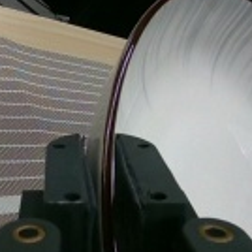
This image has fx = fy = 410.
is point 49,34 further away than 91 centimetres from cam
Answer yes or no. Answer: No
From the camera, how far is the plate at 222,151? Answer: 18.7 centimetres
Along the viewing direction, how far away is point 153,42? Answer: 15.0 centimetres
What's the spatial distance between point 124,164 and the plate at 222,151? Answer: 10.5 centimetres
